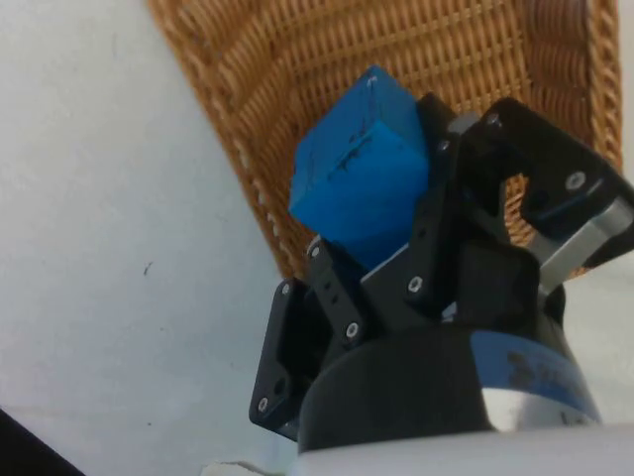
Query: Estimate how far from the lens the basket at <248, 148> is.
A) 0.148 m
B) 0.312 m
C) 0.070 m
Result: B
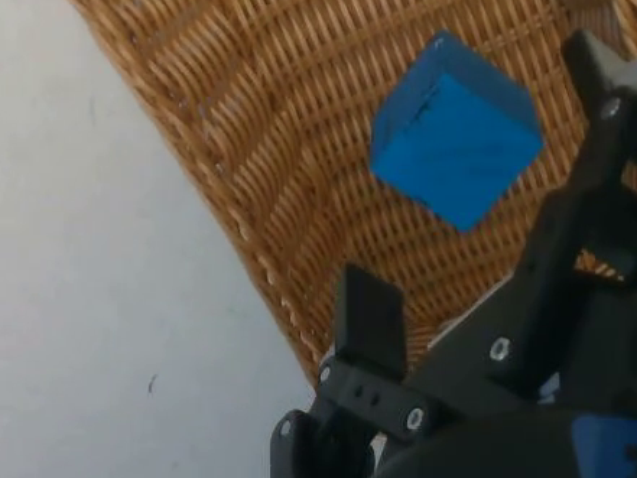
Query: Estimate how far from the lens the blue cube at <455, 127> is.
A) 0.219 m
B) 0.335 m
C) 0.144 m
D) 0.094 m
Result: B
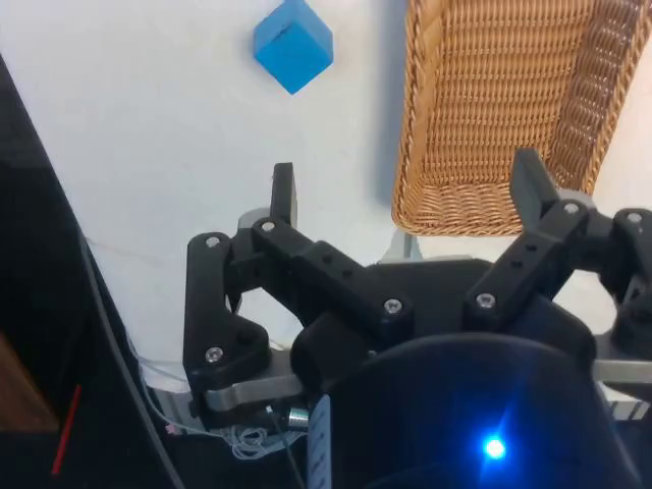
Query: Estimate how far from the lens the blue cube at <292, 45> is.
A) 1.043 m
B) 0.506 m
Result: B
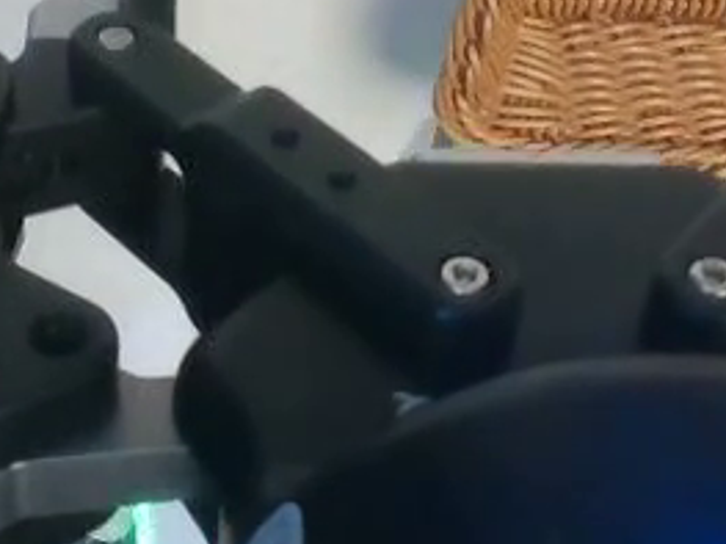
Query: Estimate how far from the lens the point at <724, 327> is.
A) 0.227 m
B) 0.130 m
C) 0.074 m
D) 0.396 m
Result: B
